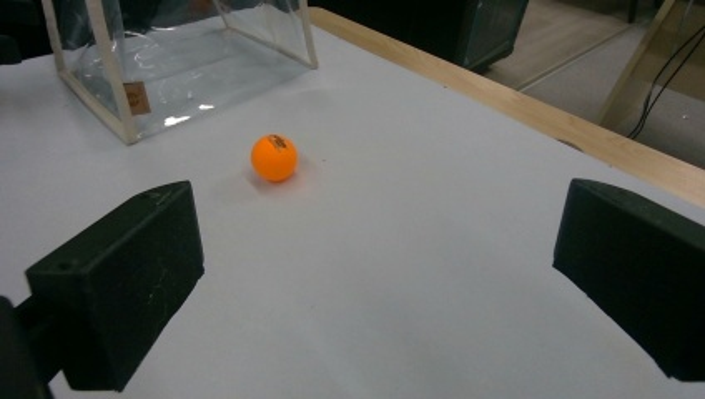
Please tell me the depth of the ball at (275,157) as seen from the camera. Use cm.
Roughly 29.9 centimeters.
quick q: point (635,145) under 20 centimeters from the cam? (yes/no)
No
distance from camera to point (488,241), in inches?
Estimated at 10.9 inches.
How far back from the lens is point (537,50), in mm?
It's roughly 2148 millimeters from the lens.
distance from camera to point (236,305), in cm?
Around 23.9 centimeters.
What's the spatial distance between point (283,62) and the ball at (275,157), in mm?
About 246 millimeters apart.
